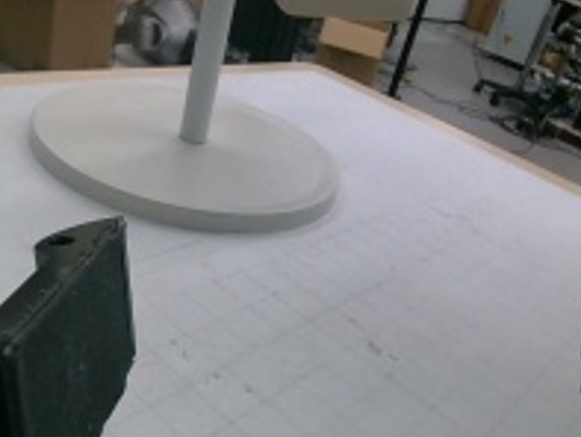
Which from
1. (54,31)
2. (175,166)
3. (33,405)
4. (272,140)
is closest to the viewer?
(33,405)

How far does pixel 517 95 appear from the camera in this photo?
11.847 feet

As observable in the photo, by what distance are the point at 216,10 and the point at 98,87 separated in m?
0.135

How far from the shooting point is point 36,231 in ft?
1.051

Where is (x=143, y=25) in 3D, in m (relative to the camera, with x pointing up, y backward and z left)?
(0.765, -2.550, 0.584)

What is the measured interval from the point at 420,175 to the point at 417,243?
129 millimetres

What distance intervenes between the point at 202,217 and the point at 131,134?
0.335ft

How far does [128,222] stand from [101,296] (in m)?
0.266

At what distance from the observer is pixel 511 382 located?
30.8 cm

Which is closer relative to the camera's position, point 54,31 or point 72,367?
point 72,367

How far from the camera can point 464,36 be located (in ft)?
16.311

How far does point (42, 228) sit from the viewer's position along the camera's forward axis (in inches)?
12.72

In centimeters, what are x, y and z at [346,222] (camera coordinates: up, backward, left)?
(-0.3, -41.6, -3.6)

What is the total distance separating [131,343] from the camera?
0.102m

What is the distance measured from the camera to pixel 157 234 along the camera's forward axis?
345mm

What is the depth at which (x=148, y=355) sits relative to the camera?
26.1 centimetres

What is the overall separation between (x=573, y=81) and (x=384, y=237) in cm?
367.9

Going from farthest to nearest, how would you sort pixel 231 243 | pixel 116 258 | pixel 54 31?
pixel 54 31, pixel 231 243, pixel 116 258

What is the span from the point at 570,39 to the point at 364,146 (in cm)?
378.9

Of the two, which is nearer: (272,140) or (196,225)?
(196,225)

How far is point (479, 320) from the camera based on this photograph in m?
0.352

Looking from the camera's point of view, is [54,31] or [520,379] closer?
[520,379]

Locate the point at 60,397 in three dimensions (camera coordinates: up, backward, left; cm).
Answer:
(-2.1, -7.6, 2.7)
